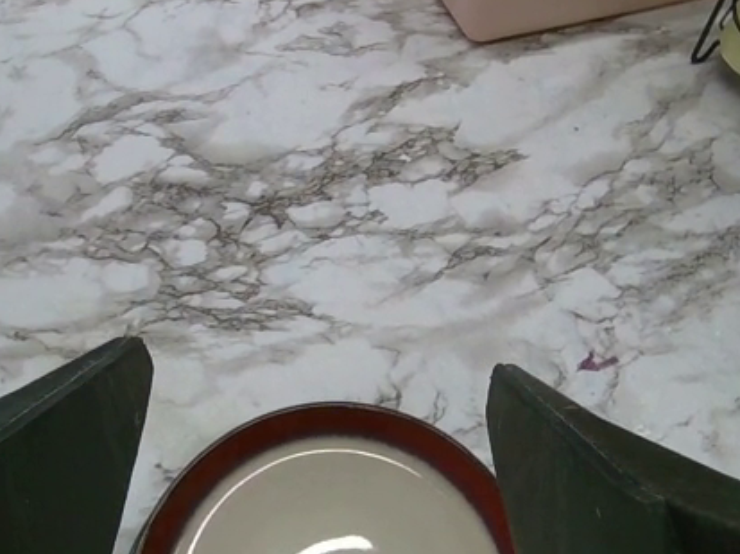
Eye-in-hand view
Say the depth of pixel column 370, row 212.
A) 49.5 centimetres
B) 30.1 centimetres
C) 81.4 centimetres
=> A
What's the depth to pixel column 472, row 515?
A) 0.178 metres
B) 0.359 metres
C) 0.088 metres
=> B
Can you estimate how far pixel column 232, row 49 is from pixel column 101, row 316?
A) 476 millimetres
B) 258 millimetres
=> B
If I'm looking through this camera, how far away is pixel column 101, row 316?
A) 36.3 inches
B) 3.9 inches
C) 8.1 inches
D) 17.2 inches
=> D
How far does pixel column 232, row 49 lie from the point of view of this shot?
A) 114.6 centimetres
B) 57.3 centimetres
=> B
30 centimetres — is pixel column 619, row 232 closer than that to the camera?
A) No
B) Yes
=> A
